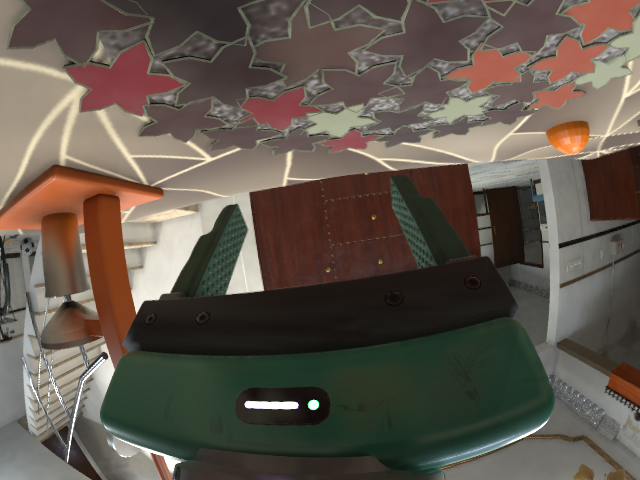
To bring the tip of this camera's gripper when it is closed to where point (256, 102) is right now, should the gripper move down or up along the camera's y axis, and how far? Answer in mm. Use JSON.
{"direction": "up", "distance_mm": 65}

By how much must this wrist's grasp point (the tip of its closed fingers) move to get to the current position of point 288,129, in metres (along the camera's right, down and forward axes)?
(-0.023, -0.069, 0.050)

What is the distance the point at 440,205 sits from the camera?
4.955ft

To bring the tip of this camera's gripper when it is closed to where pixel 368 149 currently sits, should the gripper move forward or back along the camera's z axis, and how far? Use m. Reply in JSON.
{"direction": "forward", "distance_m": 0.141}

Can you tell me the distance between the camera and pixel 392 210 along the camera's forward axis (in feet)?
5.04

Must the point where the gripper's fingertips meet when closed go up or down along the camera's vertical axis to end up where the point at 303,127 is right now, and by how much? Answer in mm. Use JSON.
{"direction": "up", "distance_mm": 71}

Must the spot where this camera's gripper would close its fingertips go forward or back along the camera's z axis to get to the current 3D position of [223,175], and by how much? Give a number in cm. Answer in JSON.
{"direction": "forward", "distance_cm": 15.2}

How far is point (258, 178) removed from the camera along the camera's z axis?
0.35 m

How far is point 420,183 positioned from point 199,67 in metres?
1.60

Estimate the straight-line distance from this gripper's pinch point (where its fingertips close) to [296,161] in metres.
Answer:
0.17

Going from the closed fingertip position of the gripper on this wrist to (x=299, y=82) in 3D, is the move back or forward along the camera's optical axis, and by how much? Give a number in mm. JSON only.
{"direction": "back", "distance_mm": 20}

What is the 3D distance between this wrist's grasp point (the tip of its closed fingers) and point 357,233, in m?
1.42

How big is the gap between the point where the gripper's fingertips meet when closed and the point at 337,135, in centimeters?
10.8

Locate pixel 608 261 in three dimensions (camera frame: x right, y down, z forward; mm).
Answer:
(3555, 265, 1809)

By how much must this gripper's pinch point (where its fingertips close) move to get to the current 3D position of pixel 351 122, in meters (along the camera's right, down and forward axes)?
(0.029, -0.075, 0.049)

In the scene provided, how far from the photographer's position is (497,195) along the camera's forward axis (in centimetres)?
538.4

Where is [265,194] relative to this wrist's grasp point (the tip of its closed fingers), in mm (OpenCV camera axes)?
(-333, -259, 1428)

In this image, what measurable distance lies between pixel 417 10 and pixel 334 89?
0.249ft

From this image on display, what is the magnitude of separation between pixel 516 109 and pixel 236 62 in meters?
0.23

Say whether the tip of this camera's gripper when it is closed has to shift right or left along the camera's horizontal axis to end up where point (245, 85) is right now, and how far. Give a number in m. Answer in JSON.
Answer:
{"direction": "left", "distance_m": 0.038}
